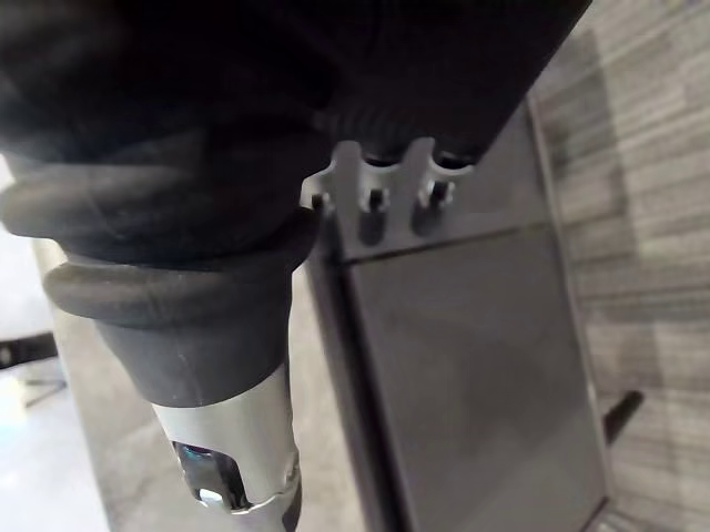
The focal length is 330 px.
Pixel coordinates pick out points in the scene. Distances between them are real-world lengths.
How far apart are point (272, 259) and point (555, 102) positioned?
27.73 inches

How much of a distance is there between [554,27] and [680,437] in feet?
2.53

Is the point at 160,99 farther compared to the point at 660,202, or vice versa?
the point at 660,202

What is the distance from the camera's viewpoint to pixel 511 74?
0.234 feet

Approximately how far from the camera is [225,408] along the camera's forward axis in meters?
0.07

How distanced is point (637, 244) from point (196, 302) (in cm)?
68.8

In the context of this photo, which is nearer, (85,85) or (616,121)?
(85,85)

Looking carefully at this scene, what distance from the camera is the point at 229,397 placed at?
72 mm

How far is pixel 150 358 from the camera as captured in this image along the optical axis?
0.06m

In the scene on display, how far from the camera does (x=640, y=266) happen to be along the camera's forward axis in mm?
535

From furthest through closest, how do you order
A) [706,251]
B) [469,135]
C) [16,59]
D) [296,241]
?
[706,251] > [469,135] > [296,241] > [16,59]

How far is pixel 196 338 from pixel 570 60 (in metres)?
0.72

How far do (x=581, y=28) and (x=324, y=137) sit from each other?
69.8cm

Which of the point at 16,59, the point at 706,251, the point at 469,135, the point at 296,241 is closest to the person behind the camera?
the point at 16,59

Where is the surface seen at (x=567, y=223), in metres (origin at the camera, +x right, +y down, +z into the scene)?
(0.404, -0.103, 0.607)

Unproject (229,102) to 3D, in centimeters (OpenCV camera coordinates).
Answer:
(-1.5, -2.3, 4.4)

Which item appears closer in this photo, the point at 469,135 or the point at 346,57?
the point at 346,57

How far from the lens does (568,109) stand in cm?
56.2

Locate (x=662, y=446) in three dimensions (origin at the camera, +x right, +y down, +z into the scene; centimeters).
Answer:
(55.0, 29.0, 56.5)

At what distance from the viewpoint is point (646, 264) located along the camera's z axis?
52.9 centimetres

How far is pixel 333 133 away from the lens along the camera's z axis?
0.07 m

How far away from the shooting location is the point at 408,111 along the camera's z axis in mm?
75
